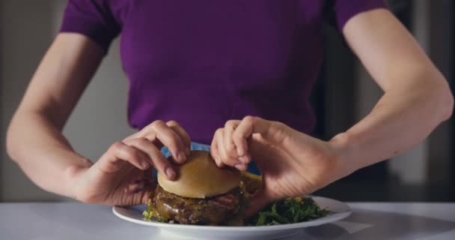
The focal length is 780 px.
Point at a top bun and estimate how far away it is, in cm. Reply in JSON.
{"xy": [200, 178], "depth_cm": 90.9}
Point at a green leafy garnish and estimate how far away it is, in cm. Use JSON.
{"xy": [289, 212], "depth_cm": 95.6}
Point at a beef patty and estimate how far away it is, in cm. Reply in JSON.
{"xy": [196, 208], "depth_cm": 89.9}
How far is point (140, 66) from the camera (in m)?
1.322
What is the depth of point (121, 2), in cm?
135.5
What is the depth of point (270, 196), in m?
0.941
